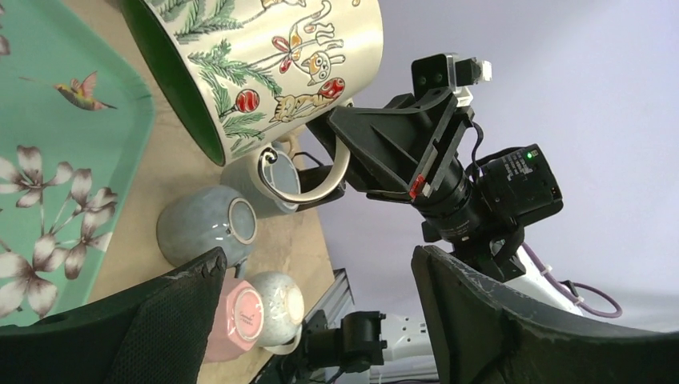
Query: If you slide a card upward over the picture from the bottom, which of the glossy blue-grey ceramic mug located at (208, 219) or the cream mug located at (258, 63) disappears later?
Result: The cream mug
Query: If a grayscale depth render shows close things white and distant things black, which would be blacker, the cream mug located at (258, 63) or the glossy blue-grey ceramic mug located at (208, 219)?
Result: The glossy blue-grey ceramic mug
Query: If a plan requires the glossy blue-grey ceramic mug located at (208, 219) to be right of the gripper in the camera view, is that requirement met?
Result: No
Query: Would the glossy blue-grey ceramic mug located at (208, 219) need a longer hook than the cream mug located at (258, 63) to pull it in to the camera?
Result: Yes
